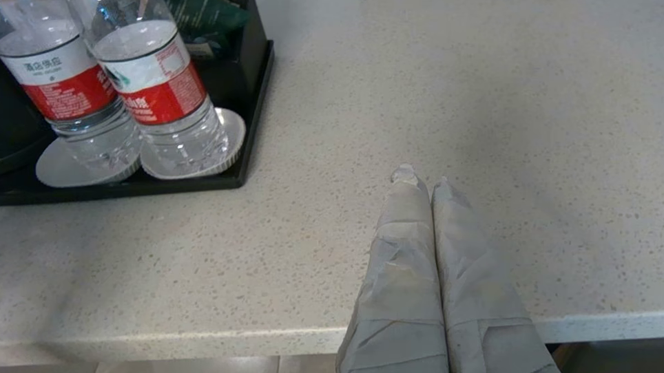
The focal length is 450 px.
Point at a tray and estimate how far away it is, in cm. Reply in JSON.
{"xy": [14, 188], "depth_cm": 37.9}
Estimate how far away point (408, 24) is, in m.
0.514
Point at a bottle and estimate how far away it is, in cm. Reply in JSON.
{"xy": [118, 5], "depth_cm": 29.4}
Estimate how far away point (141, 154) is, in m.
0.380
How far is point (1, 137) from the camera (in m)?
0.391
